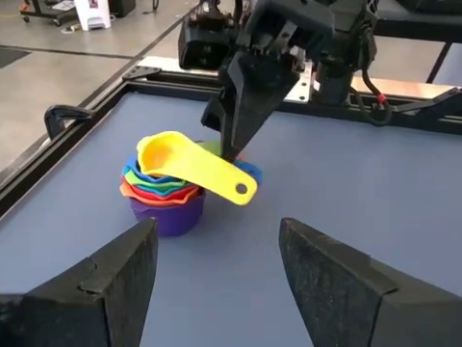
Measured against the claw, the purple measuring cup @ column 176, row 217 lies left.
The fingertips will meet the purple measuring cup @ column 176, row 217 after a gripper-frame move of 2.6 cm left, 9.1 cm down and 18.5 cm forward.
